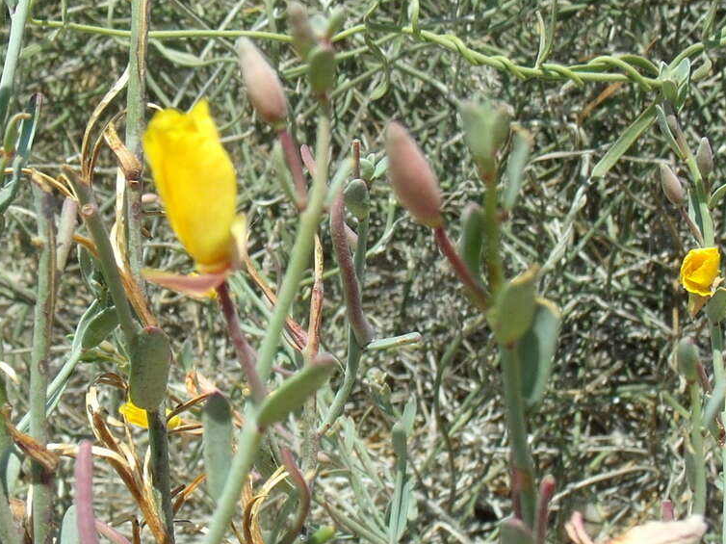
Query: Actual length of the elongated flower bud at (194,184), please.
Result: about 0.8 inches
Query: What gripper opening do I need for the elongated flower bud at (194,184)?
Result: about 0.4 inches
